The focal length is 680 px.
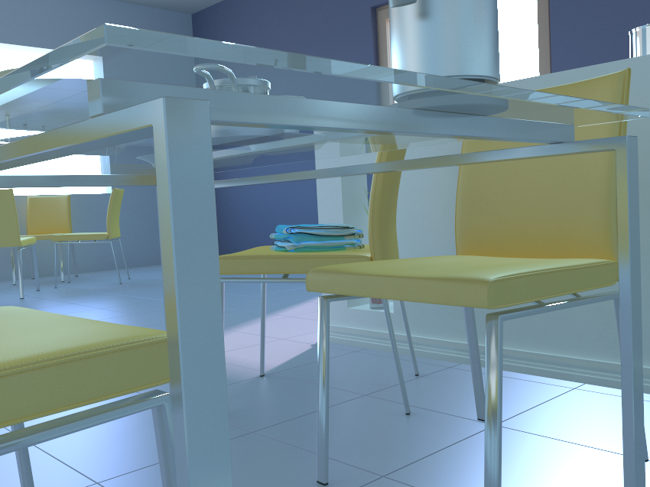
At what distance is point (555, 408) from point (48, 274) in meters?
5.34

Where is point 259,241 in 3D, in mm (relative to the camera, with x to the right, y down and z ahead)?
(-611, -21, 6381)

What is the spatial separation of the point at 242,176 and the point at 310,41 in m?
1.50

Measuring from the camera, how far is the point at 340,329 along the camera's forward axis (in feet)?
7.80

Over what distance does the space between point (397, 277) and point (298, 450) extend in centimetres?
53

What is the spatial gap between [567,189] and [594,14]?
3115mm

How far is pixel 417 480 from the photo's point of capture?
1.18 metres

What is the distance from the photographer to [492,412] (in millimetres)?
904

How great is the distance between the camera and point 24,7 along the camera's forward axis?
585 cm

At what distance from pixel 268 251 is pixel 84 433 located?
61 centimetres

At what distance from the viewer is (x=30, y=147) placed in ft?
1.84

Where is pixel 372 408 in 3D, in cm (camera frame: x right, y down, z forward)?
(11, 39, 161)

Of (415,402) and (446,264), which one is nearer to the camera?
(446,264)

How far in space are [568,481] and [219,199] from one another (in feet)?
19.5

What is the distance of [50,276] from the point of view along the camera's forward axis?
19.7ft

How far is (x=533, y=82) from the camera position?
5.83 ft

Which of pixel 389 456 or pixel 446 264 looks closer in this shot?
pixel 446 264

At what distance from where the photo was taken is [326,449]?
3.85 ft

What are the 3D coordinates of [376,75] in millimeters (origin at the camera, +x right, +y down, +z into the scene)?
(40, -129, 519)

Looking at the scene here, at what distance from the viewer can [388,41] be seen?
16.7ft

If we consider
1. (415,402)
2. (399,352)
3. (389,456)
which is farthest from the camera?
(399,352)

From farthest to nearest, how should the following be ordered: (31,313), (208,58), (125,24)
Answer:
(125,24)
(31,313)
(208,58)

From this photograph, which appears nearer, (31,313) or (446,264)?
(31,313)
